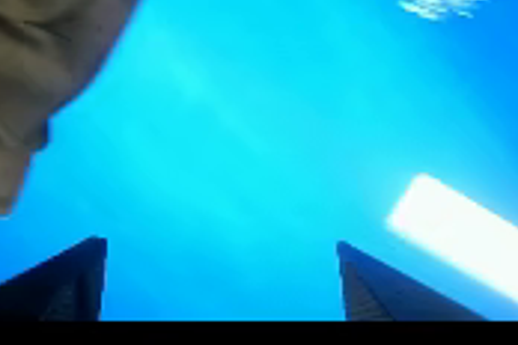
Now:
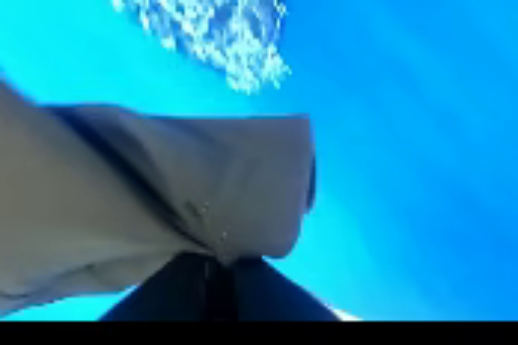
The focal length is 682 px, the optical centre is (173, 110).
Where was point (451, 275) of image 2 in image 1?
out of view
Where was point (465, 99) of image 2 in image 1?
out of view
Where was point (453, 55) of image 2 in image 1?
out of view
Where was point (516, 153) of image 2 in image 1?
out of view
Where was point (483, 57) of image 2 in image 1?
out of view
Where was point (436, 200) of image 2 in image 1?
out of view
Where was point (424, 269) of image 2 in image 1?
out of view
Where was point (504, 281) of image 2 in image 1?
out of view
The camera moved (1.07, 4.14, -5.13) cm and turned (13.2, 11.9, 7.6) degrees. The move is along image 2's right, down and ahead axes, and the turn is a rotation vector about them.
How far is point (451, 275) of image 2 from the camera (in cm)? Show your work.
Same point in image 1: out of view, so can't triangulate
Depth ≈ 49.7 cm
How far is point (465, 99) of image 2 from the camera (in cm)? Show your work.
Same point in image 1: out of view, so can't triangulate
Depth ≈ 49.9 cm
